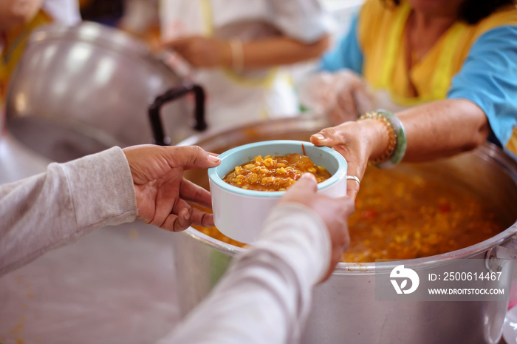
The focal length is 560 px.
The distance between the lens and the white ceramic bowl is 559 mm.
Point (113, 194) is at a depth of 652 mm.
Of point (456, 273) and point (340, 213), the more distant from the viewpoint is point (456, 273).
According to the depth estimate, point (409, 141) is 781 mm from the camera.
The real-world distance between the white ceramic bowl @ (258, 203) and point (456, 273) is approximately 252 mm.
